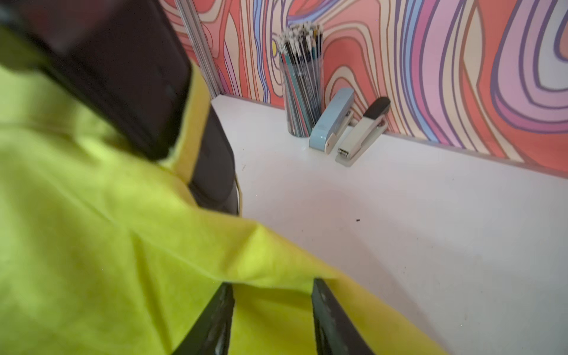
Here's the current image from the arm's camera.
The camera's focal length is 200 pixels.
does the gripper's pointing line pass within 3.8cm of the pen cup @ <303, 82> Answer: No.
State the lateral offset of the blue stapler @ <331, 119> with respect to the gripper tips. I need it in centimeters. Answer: Maybe 11.2cm right.
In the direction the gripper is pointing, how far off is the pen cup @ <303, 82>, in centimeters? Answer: Roughly 34.9cm ahead of the tips.
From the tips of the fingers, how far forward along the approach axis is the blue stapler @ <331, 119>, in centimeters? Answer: It's 34.5cm.
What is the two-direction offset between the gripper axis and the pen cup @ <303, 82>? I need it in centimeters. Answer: You'd move 5.1cm right and 6.9cm up.
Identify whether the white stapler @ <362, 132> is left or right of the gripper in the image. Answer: Right, judging by the image.
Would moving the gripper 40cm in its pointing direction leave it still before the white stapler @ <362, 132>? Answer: No.
